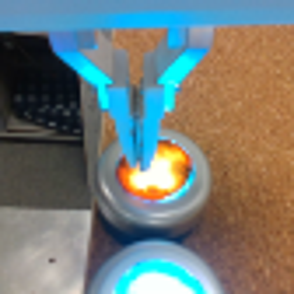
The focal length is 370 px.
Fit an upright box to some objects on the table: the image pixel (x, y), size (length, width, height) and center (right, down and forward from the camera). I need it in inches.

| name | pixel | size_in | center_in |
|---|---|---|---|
| round silver metal container | [176, 215] | [2.6, 2.3, 1.6] | [0.1, 1.1, 8.8] |

